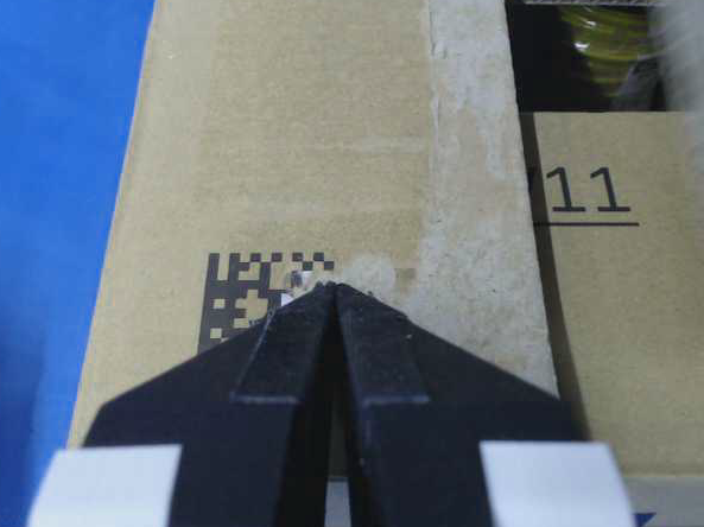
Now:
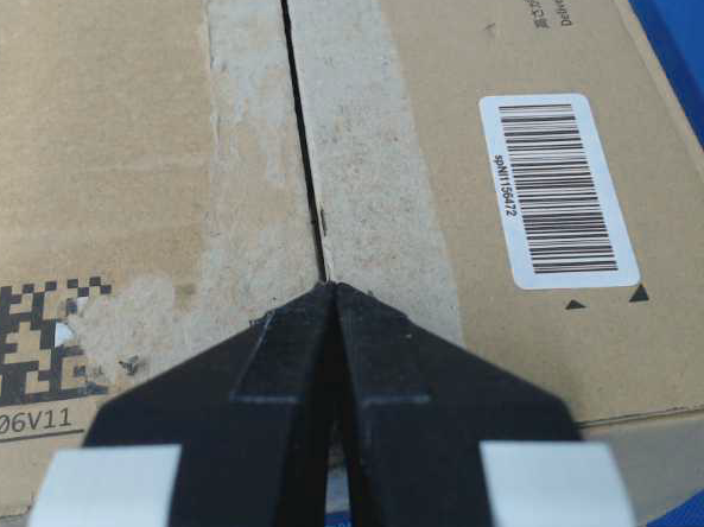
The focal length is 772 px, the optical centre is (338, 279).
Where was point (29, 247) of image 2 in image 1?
[256, 217]
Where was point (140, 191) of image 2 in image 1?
[362, 172]
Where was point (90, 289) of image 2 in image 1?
[314, 263]
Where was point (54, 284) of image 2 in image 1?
[279, 255]
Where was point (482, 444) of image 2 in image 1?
on the gripper
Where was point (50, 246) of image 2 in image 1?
[276, 218]
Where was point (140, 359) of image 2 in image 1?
hidden
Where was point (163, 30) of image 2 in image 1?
[384, 13]
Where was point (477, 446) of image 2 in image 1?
on the gripper
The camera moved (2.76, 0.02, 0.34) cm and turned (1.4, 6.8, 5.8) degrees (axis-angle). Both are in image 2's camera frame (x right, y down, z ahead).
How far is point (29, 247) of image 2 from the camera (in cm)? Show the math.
Same point in image 1: (256, 217)
Lens distortion: small
With the camera's turn undone = (256, 217) rotated by (-1.4, -6.8, -5.8) degrees = (157, 248)
Parallax in x = 157 - 29 = 128 px
Pixels from centre = 157 - 338 = -181 px
Depth = (focal length * move right - pixels from centre * move ahead) / parallax = (772 * 2.76 - (-181) * 0.34) / 128 = (2130.72 - (-61.54)) / 128 = 2192.26 / 128 = 17.1 cm
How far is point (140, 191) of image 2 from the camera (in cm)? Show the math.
Same point in image 1: (362, 172)
Lens distortion: small
With the camera's turn undone = (362, 172) rotated by (-1.4, -6.8, -5.8) degrees = (260, 194)
Parallax in x = 260 - 140 = 120 px
Pixels from centre = 260 - 338 = -78 px
Depth = (focal length * move right - pixels from centre * move ahead) / parallax = (772 * 2.76 - (-78) * 0.34) / 120 = (2130.72 - (-26.52)) / 120 = 2157.24 / 120 = 18.0 cm
